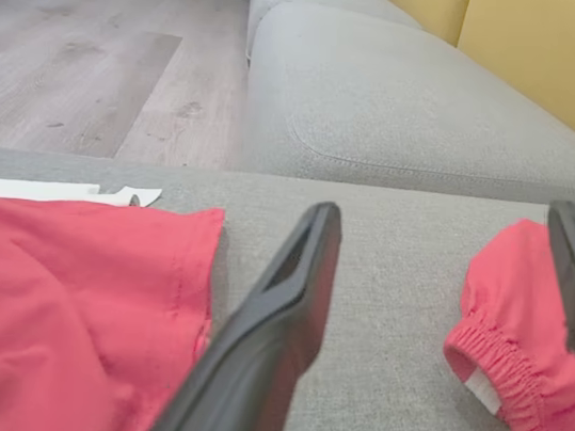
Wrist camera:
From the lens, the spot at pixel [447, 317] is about eleven inches away.
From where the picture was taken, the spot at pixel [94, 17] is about ninety inches away.
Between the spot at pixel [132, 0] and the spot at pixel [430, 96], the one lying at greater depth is the spot at pixel [132, 0].
